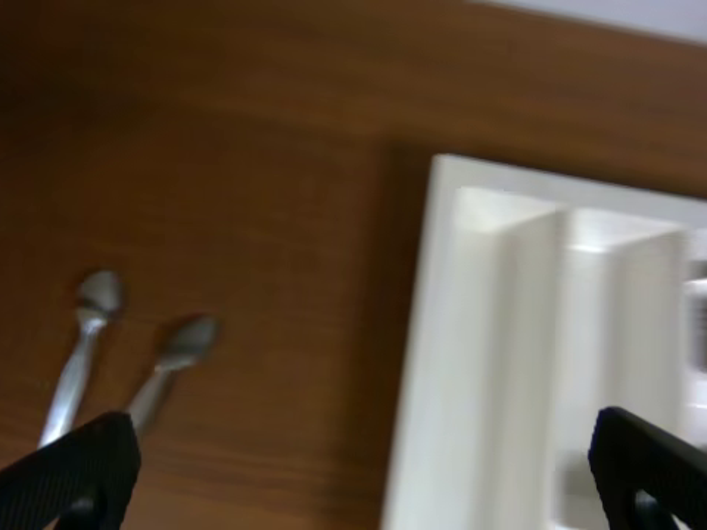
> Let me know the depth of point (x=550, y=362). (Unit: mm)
Roughly 295 mm.
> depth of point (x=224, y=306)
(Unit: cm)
The depth is 34 cm.
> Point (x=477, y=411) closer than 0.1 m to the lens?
no
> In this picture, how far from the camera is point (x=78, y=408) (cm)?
Close to 32 cm.
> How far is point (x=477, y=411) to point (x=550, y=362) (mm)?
Just about 63 mm.
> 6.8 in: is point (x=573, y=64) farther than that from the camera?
yes
